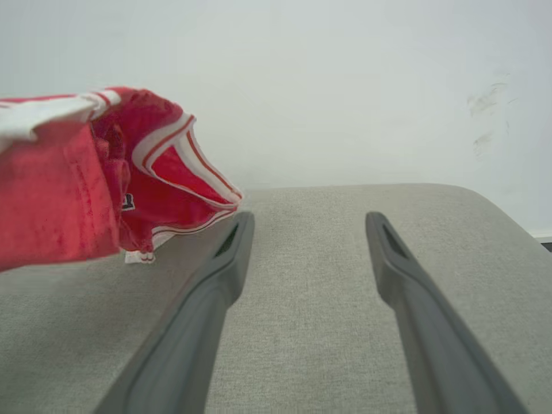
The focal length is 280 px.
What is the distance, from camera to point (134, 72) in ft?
1.838

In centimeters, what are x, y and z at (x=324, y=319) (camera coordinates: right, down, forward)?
(4.4, 10.4, 25.6)

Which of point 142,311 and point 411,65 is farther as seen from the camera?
point 411,65

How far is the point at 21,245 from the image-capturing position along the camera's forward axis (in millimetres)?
175

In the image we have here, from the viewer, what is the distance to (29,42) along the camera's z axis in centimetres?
54.3

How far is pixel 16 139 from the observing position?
165mm

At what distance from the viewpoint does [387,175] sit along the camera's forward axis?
2.111 ft

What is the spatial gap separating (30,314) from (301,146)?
1.652 ft

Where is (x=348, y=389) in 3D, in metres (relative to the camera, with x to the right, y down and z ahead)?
(0.055, 0.140, 0.209)

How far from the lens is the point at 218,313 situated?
0.255 feet

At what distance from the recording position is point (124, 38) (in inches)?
20.91

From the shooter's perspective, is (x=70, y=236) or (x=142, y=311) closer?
(x=70, y=236)

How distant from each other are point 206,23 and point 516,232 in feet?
2.002

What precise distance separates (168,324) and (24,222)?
6.42 inches

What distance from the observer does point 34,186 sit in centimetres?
17.5

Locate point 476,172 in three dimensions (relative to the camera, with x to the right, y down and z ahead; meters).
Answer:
(0.486, -0.085, 0.626)

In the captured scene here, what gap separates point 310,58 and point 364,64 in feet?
0.345

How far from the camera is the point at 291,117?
0.587 metres

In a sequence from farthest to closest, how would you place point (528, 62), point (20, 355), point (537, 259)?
point (528, 62) → point (537, 259) → point (20, 355)

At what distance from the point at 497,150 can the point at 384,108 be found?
30.3cm

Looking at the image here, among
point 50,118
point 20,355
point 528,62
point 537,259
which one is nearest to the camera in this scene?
point 50,118

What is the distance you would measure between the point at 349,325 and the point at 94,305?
25.2cm

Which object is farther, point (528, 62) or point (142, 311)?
point (528, 62)
